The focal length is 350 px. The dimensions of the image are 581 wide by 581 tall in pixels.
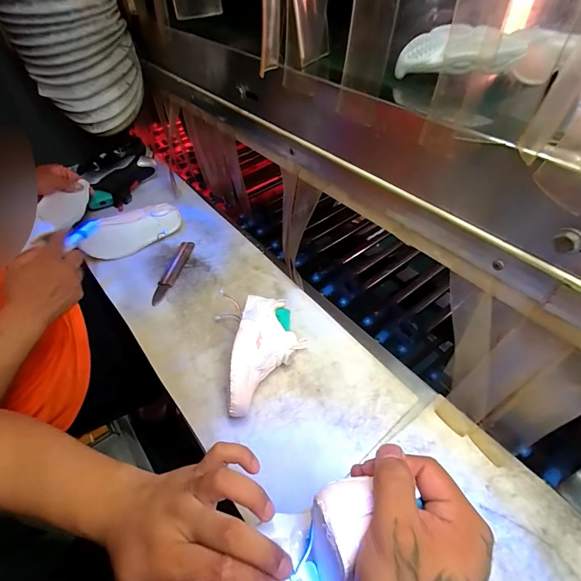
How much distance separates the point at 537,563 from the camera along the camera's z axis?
353 mm

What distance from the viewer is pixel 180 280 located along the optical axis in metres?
0.643

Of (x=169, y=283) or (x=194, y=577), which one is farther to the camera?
(x=169, y=283)

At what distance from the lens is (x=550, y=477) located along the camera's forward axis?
0.437 meters

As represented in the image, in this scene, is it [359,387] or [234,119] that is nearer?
[359,387]

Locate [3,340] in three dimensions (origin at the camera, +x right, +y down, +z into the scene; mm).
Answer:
(-392, 68, 464)

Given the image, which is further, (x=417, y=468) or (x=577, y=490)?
(x=577, y=490)

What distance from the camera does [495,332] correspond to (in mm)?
365

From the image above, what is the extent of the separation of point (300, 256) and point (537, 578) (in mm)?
585

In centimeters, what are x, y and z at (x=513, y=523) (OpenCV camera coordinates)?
(23.9, 25.1, 37.7)

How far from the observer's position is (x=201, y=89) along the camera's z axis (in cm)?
65.2

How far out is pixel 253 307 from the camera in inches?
20.17

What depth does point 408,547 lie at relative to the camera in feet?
0.643

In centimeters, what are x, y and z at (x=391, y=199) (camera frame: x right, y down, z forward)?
(11.5, -10.5, 40.7)

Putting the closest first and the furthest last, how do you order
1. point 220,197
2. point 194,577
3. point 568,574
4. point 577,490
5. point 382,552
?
point 382,552, point 194,577, point 568,574, point 577,490, point 220,197

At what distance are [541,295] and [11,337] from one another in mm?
626

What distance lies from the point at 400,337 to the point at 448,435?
18.2cm

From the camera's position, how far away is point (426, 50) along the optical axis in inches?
13.66

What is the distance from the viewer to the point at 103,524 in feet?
0.918

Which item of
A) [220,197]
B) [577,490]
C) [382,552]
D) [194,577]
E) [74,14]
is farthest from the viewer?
[220,197]

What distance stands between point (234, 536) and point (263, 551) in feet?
0.077

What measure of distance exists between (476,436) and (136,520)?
390mm

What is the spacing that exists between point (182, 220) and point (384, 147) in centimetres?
50.7
